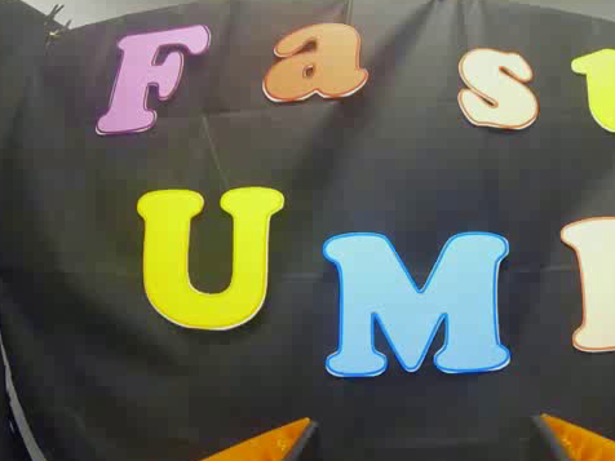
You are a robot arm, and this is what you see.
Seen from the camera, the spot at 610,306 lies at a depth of 63.7 cm.
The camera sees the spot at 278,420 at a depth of 75.2 cm.
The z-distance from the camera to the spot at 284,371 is 77.0 cm.
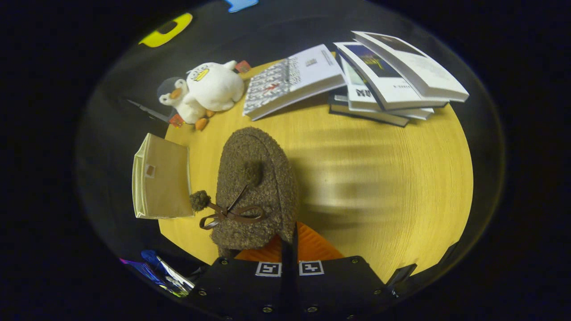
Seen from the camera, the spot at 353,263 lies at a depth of 6.1 cm.
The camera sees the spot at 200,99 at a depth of 31.2 cm.
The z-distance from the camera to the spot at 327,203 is 24.2 cm.
